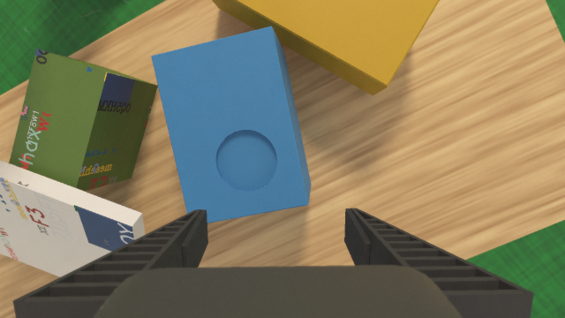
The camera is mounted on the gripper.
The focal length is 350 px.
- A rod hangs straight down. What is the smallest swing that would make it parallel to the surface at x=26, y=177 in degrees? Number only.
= 37
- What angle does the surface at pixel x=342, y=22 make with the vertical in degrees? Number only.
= 90
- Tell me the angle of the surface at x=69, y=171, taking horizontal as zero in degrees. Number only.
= 0
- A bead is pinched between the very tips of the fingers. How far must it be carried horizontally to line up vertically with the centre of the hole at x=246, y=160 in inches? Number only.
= 1.3
